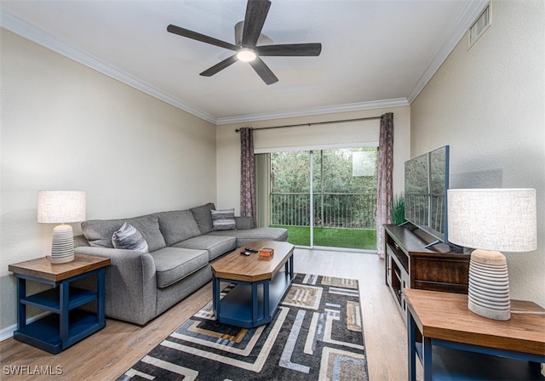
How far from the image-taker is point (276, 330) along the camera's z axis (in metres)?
2.07

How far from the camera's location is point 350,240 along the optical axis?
15.0ft

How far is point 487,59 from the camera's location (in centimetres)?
177

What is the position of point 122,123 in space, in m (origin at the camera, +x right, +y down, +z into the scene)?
(-1.92, -0.85, 3.05)

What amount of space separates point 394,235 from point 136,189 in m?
3.24

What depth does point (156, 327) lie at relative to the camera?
7.04 ft

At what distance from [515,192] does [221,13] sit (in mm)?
2283

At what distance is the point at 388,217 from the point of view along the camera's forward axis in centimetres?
402

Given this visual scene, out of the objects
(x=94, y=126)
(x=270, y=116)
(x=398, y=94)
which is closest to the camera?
(x=94, y=126)

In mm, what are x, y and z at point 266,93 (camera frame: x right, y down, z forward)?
(-85, -1503, 3686)

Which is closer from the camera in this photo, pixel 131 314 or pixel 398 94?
pixel 131 314

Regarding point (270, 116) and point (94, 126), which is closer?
point (94, 126)

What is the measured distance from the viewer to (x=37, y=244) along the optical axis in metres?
2.20

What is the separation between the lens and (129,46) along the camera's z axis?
244cm

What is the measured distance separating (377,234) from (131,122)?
4205mm

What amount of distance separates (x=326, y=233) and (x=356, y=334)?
273 centimetres

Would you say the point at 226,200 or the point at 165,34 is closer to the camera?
the point at 165,34

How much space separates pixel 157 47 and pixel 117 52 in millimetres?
477

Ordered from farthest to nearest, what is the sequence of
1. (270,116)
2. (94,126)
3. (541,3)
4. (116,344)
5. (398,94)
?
(270,116) > (398,94) > (94,126) > (116,344) > (541,3)

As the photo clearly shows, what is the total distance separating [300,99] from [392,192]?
2226 millimetres

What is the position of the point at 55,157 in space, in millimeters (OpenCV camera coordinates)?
(-2120, -321, 2338)

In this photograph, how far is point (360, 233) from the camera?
14.7 ft

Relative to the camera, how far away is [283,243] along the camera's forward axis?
128 inches
